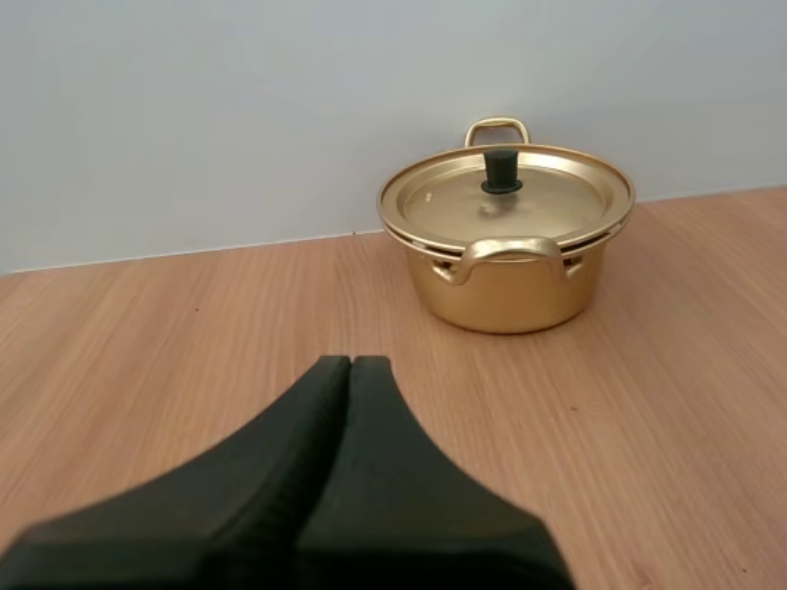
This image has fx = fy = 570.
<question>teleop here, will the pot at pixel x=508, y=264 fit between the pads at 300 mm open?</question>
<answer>Yes.</answer>
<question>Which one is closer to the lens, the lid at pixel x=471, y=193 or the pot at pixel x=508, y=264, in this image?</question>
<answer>The pot.</answer>
